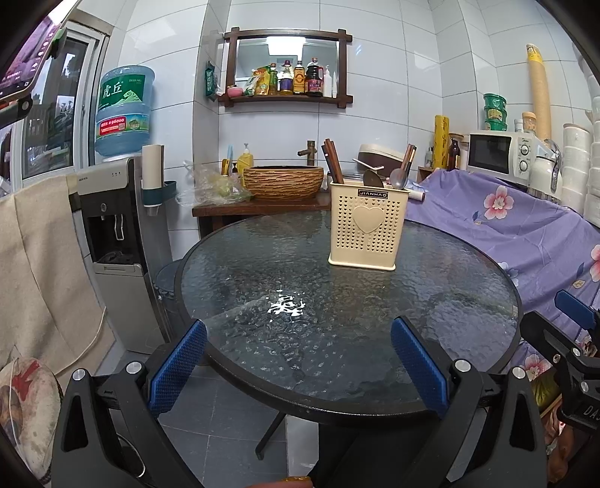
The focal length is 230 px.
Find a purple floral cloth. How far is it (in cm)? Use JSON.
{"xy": [484, 219], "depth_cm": 73.7}
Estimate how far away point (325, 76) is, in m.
1.02
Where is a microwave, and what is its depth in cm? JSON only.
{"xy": [486, 158], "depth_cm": 80.7}
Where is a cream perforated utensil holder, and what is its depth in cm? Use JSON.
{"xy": [367, 216], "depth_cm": 39.1}
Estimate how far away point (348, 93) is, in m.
1.13
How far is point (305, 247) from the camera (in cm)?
53.3
